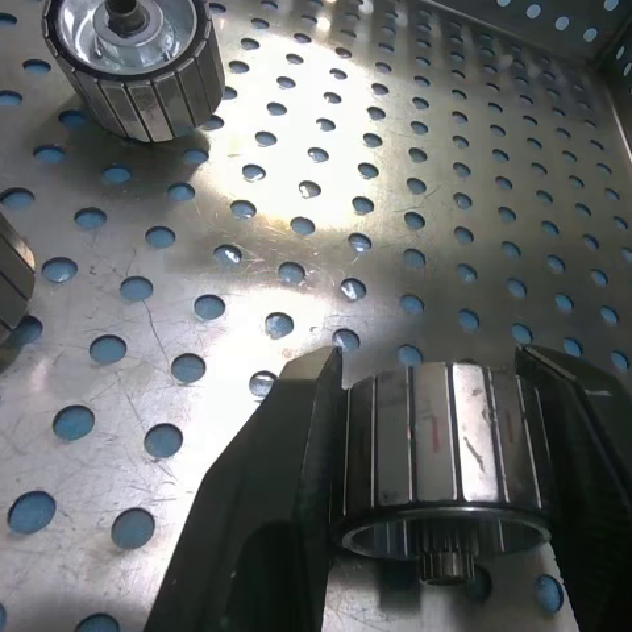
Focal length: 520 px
### After a horizontal flip of the picture, would the ribbed silver-grey metal roller at pixel [141, 59] sit further to the right or left than the ribbed silver metal roller at pixel [443, 486]? Return JSON.
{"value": "right"}

### If the arm drove the camera straight at either of the ribbed silver-grey metal roller at pixel [141, 59] or the ribbed silver metal roller at pixel [443, 486] at the same speed, which would leave less time to stop before impact? Return JSON.
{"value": "the ribbed silver metal roller"}

### Nudge the ribbed silver metal roller at pixel [443, 486] a little rightward in the picture: are the ribbed silver-grey metal roller at pixel [141, 59] and the ribbed silver metal roller at pixel [443, 486] then closer together or further apart? Return JSON.
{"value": "further apart"}

### Suppose the wrist-camera picture is spun 180 degrees. Of the ribbed silver-grey metal roller at pixel [141, 59] or the ribbed silver metal roller at pixel [443, 486], which ends up closer to the image's bottom? Return JSON.
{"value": "the ribbed silver-grey metal roller"}

